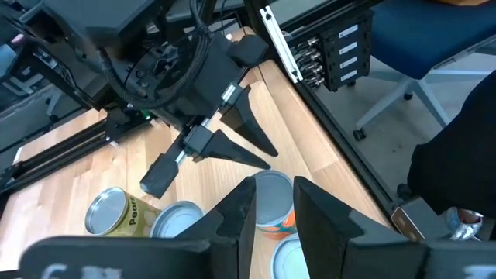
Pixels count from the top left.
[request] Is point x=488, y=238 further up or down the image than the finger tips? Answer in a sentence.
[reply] In the image, point x=488, y=238 appears further down.
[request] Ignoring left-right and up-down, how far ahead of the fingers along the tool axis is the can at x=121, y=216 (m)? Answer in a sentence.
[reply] Looking down the gripper's axis, the fingertips are behind the can at x=121, y=216 by 0.180 metres.
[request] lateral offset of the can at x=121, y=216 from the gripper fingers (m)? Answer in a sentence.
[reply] To line the gripper up with the can at x=121, y=216, it needs to move 0.182 metres left.
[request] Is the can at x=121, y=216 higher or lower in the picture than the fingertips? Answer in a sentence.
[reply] The can at x=121, y=216 is lower in the picture.
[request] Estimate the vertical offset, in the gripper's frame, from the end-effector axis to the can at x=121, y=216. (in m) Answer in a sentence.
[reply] The vertical component of the can at x=121, y=216's offset from the gripper axis, in the wrist image, is 0.150 metres down.
